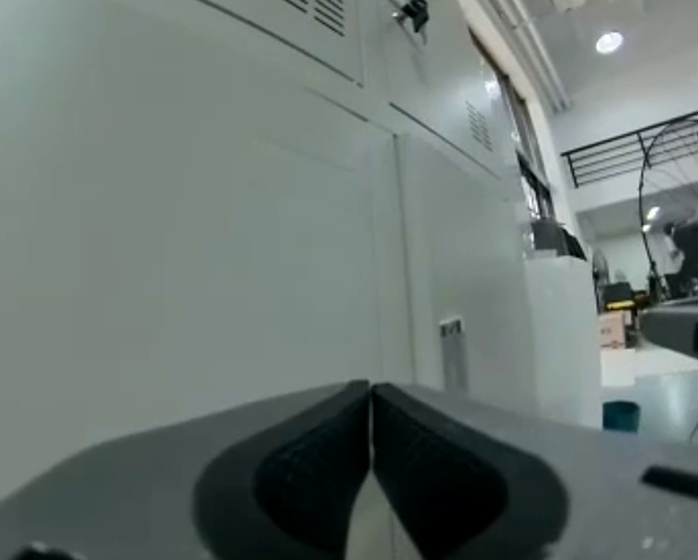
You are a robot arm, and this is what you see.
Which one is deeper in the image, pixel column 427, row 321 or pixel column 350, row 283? That's pixel column 427, row 321.
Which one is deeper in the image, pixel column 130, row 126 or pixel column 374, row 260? That's pixel column 374, row 260.
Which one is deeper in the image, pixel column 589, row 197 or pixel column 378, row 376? That's pixel column 589, row 197.
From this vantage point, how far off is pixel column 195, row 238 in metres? Around 0.117 m.
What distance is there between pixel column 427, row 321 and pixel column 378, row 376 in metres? Around 0.062 m.
